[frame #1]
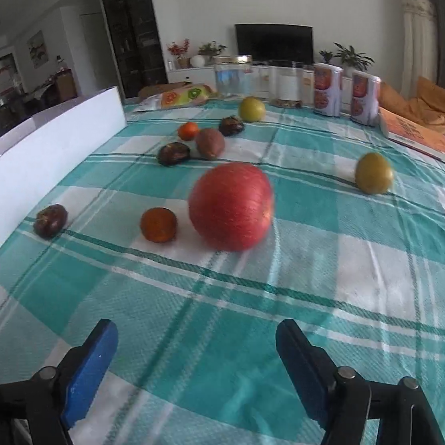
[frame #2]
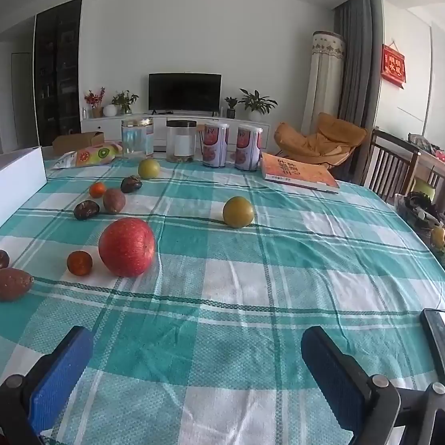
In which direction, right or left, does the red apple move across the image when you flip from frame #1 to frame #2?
left
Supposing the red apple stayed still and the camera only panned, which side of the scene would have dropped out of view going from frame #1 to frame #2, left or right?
left
